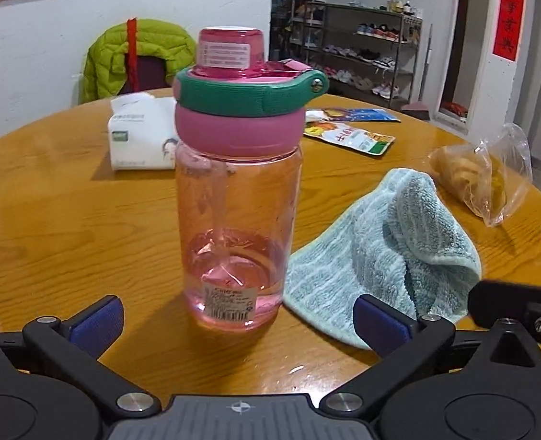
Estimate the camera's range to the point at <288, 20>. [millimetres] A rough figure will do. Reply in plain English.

The point at <288, 20> sits about 3391 mm away.

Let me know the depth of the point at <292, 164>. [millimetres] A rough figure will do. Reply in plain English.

Estimated at 187 mm.

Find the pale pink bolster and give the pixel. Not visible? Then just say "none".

none

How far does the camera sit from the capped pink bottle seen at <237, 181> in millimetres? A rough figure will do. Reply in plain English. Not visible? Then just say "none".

Its depth is about 177 mm.

